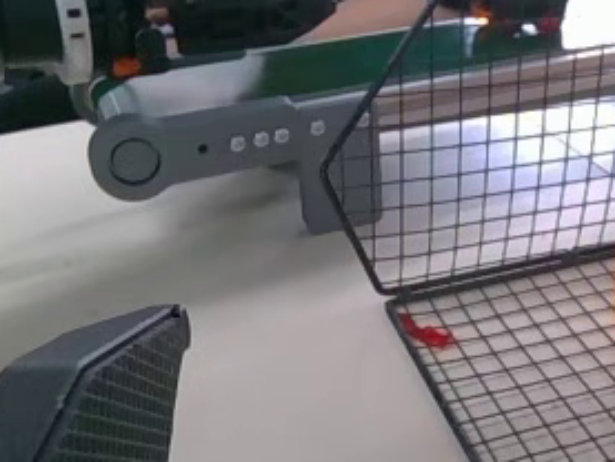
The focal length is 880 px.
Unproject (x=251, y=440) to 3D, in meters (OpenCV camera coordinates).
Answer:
(-0.021, 0.080, 0.336)

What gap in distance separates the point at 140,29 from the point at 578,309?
23.2 centimetres

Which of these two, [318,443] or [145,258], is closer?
[318,443]

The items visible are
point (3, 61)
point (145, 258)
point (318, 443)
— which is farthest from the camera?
point (145, 258)

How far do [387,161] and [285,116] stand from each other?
0.085 metres

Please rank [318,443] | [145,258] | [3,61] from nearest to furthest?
[318,443], [3,61], [145,258]

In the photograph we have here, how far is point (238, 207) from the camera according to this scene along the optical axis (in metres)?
0.509

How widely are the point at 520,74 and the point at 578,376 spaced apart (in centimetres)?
19.2

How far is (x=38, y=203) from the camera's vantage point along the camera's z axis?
537 mm

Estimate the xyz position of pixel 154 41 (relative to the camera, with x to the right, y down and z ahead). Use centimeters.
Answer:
(-6.7, -8.4, 40.3)

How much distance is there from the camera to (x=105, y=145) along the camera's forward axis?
1.342 ft

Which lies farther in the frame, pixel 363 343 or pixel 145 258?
pixel 145 258

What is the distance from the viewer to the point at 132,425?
0.276ft

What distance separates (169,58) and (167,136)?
0.035 metres

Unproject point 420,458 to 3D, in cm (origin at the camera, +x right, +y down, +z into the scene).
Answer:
(4.2, 8.4, 31.7)

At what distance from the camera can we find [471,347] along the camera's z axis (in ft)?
1.225

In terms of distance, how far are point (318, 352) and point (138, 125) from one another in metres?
0.131

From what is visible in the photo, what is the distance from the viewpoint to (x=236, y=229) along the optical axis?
48.5cm

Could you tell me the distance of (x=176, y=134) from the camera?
416mm

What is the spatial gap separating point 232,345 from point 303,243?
0.302 ft

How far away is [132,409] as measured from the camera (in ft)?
0.278

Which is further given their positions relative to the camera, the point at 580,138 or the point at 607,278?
the point at 580,138

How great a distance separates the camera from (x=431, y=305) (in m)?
0.405
